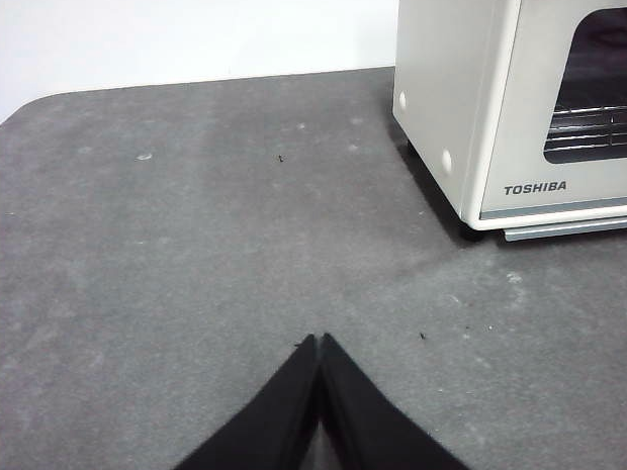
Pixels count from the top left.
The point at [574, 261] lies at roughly 32.0 centimeters from the camera.
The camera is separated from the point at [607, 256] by 32.3 centimeters.
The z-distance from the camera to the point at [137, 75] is 67.2 centimeters.
